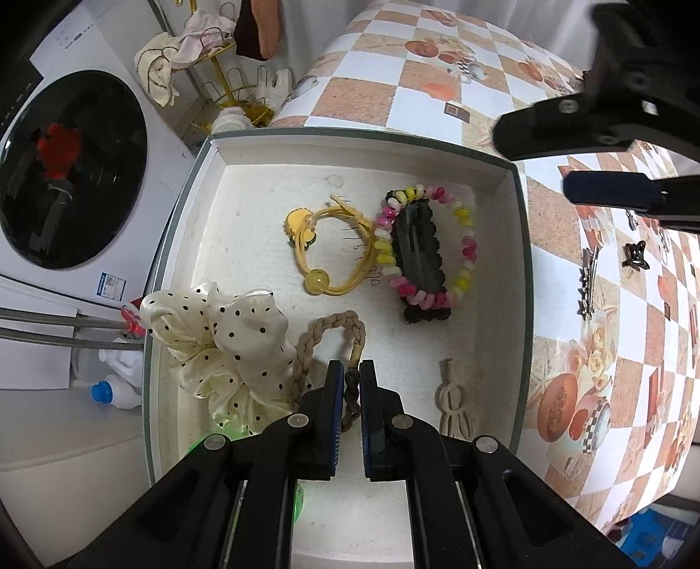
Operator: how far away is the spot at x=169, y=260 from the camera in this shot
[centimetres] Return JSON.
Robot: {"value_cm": 13.5}
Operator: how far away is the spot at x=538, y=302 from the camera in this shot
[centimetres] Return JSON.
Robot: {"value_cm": 16.0}
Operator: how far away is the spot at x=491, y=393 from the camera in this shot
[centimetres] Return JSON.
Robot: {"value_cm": 14.2}
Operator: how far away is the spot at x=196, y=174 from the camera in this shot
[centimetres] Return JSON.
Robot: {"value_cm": 14.3}
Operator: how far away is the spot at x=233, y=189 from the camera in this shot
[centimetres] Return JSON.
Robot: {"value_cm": 17.1}
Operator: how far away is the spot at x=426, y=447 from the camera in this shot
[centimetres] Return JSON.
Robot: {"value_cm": 6.4}
